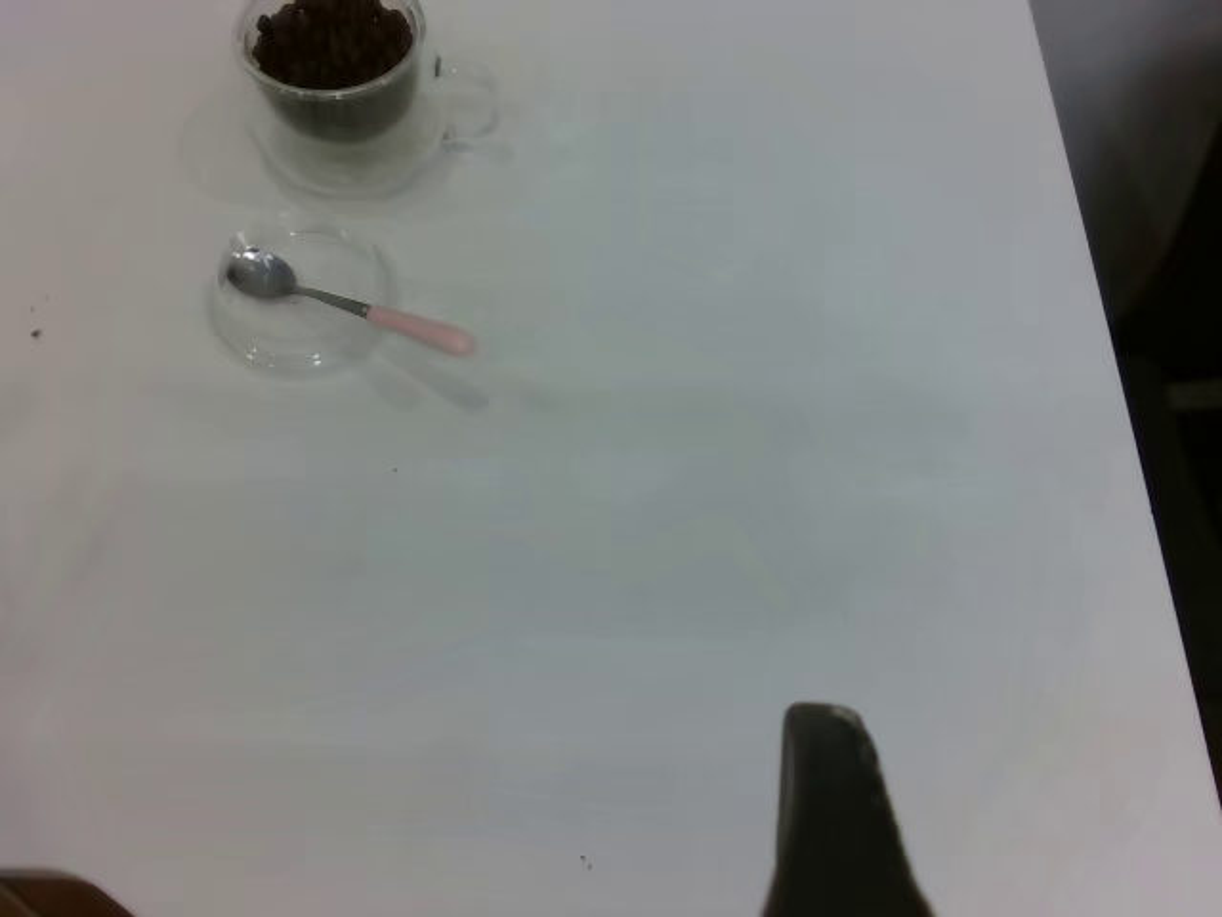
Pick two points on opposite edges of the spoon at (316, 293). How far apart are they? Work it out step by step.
Actual size ~ 12.5 cm
Edges: (229, 264), (474, 345)
Apparent size = sqrt((474 - 229)**2 + (345 - 264)**2) = 258 px
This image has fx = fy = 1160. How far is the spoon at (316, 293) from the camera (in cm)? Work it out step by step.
Depth = focal length * actual size / apparent size = 1160 * 12.5 / 258 = 56.2 cm
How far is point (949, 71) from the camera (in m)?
0.644
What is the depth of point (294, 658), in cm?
47.4
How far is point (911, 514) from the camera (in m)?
0.515
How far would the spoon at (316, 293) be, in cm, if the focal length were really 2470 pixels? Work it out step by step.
Depth = focal length * actual size / apparent size = 2470 * 12.5 / 258 = 119.7 cm
